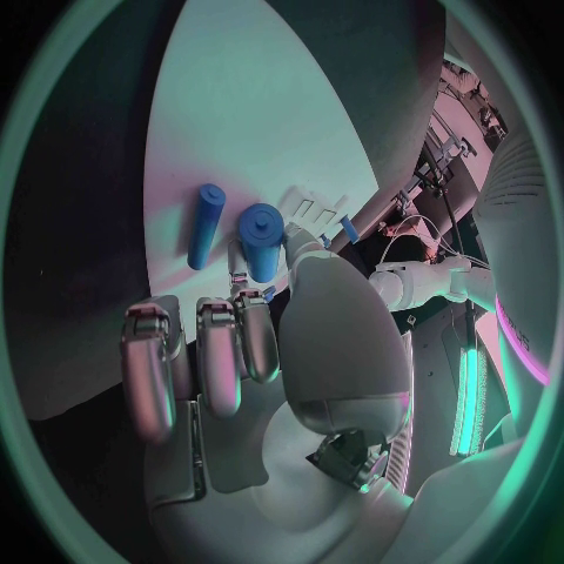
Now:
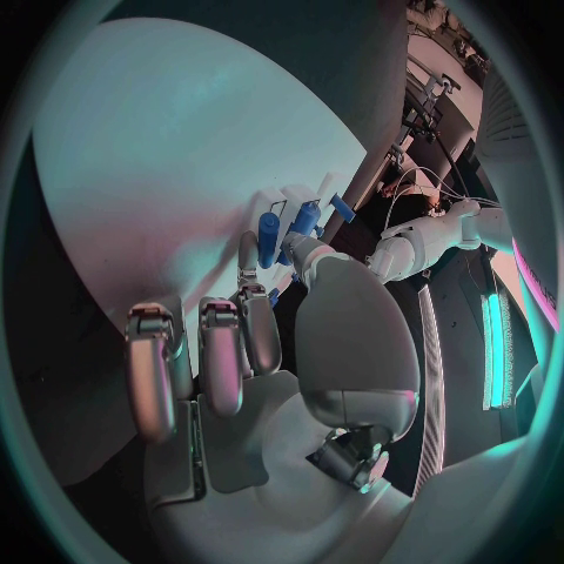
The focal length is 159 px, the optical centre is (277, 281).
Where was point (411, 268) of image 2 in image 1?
[398, 303]
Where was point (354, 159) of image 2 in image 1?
[367, 191]
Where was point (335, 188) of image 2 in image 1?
[347, 210]
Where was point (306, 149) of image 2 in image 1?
[335, 168]
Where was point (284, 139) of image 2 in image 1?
[324, 153]
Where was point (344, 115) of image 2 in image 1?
[369, 151]
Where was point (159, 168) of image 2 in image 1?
[244, 129]
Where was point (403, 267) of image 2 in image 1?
[391, 300]
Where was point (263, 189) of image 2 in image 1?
[297, 185]
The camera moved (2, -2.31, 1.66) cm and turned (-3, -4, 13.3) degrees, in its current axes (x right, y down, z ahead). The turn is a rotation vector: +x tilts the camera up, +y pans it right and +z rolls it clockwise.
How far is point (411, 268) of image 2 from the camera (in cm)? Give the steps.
In image 1: (398, 303)
Lens distortion: too large to triangulate
Depth by eye: about 30.5 cm
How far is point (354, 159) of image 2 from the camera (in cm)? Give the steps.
In image 1: (367, 191)
Lens distortion: too large to triangulate
Depth by eye: about 21.0 cm
